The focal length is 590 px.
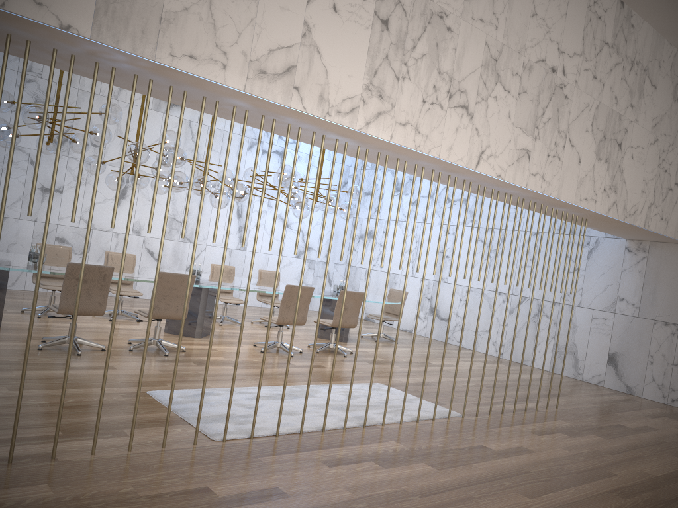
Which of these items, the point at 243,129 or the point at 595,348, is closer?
the point at 243,129

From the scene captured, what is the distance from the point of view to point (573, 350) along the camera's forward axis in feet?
33.7

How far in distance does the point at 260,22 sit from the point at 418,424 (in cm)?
390

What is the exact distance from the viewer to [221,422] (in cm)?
479

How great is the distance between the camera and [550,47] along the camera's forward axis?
6.11 meters

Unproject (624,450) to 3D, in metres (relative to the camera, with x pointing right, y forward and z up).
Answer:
(2.90, 5.97, -2.00)

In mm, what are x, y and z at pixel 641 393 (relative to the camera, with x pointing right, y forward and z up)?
(4819, 9341, -2217)

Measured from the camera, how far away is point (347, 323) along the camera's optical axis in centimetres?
891

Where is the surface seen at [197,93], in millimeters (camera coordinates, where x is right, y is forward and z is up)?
(-1006, 4180, 1143)

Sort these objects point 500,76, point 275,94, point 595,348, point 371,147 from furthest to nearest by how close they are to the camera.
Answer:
point 595,348 > point 500,76 > point 371,147 > point 275,94

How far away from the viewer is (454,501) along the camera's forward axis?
13.0ft

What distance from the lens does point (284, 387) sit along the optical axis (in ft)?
15.4

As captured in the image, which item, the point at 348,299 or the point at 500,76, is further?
the point at 348,299

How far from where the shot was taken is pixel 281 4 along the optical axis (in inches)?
158

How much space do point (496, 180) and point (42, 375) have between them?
4720 mm

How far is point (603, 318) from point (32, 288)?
32.9 feet

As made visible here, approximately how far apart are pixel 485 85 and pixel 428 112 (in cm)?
83

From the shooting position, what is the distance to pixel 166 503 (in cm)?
328

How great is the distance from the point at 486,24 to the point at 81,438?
15.8 feet

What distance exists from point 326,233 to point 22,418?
423 inches

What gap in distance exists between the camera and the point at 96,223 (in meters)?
11.1

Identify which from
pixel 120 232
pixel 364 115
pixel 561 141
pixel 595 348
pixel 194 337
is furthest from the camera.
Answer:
pixel 120 232
